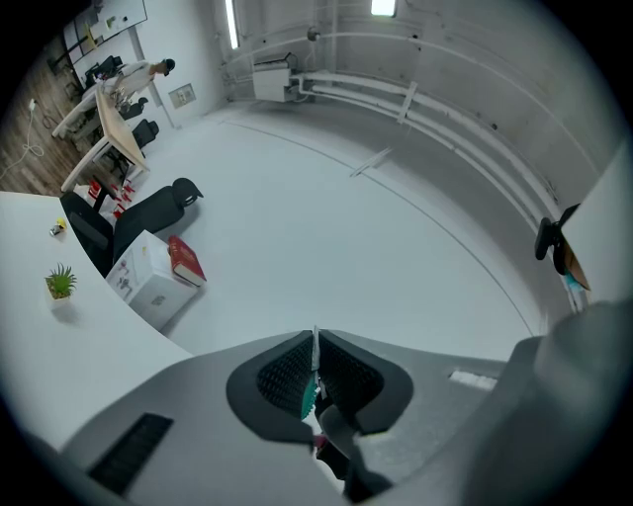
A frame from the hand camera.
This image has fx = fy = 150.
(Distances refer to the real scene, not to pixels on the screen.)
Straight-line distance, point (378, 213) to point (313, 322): 0.712 meters.
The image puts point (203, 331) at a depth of 0.567 meters.
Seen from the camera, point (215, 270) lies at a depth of 0.703 meters.
